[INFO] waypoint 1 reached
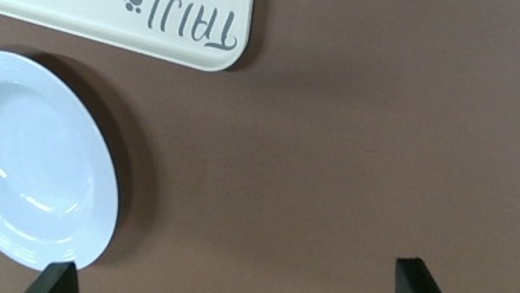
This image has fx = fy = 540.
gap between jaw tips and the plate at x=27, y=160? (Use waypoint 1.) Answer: 0.414 m
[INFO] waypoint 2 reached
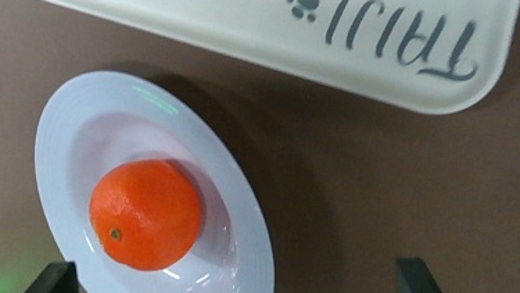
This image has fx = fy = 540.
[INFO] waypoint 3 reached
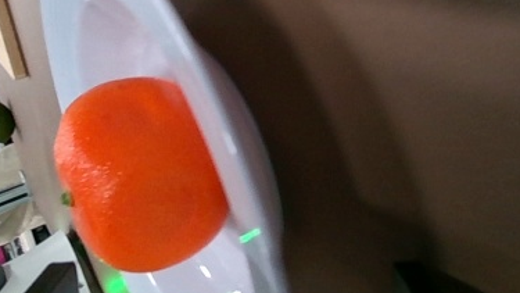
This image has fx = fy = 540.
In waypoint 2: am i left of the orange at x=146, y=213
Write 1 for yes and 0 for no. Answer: 0
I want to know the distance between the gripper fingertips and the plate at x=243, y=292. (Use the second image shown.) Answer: 0.200 m
